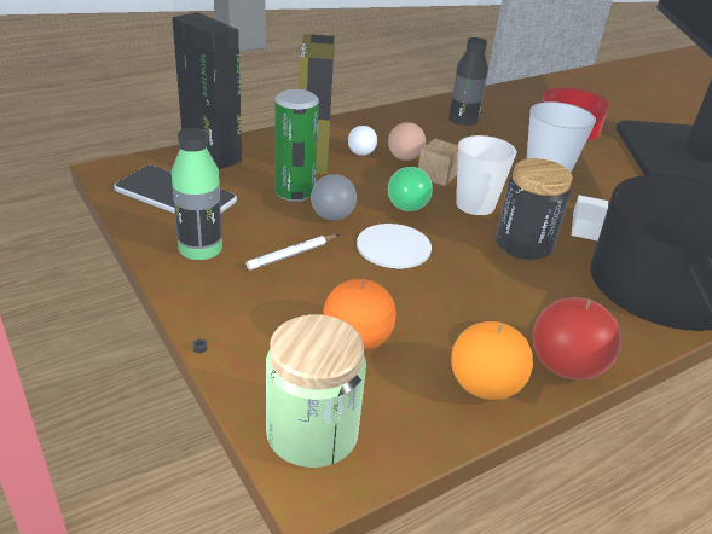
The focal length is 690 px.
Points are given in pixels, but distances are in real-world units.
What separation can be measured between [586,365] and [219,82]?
56.2cm

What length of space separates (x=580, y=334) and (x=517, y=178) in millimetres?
226

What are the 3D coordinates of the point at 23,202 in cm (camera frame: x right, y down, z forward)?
(-105.8, -20.6, 215.6)

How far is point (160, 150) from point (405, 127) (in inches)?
13.87

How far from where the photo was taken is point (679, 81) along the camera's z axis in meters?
1.362

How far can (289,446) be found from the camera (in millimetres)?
542

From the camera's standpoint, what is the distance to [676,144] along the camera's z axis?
1098 mm

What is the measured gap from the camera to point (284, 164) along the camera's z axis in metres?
0.862

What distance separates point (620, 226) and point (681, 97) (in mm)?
695

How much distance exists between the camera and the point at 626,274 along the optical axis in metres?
0.743

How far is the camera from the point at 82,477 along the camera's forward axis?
4.448 feet

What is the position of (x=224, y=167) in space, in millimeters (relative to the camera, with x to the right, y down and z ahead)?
(-183, -138, 952)

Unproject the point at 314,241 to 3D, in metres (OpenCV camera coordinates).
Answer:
(-0.049, -0.030, 0.806)

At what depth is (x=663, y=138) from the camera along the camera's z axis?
111.4cm

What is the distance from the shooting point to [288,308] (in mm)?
718

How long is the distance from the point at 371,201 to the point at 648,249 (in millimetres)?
347

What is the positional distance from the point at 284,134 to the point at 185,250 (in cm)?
18.9

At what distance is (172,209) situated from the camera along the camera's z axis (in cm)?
84.6
